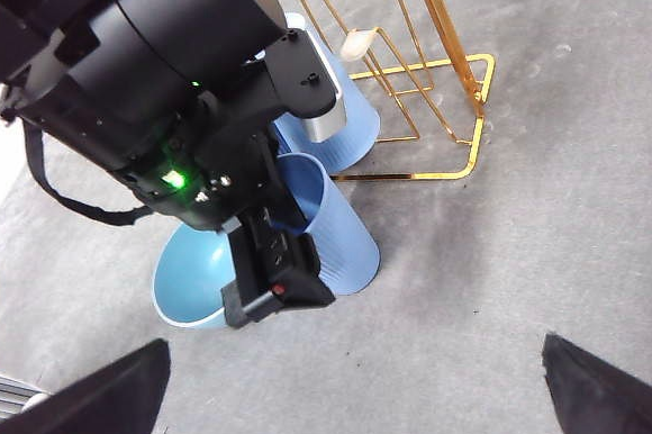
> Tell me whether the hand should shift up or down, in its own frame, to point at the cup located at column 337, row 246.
down
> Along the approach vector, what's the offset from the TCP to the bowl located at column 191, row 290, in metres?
approx. 0.316 metres
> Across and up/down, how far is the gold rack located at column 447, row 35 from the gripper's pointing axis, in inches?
right 2.5 inches / up 2.8 inches
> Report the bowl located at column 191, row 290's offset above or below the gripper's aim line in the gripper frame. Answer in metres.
down 0.149 metres
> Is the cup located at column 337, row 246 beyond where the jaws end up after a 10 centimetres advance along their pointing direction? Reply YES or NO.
YES
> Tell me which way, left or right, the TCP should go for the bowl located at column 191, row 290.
left
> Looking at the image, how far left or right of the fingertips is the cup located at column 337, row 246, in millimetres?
left 13 millimetres
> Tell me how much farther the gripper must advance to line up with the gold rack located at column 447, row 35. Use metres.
approx. 0.282 metres
